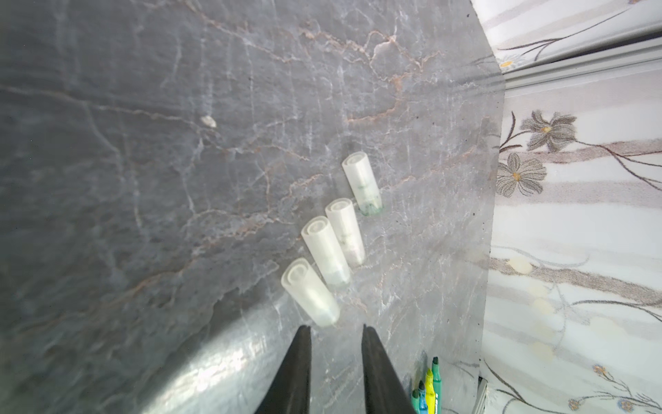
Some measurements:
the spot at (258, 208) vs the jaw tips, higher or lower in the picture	higher
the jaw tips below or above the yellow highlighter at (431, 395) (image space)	above
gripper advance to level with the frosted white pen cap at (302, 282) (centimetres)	2.0
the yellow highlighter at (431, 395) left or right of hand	right
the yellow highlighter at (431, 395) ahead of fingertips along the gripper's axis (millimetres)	79
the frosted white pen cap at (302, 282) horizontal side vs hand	left
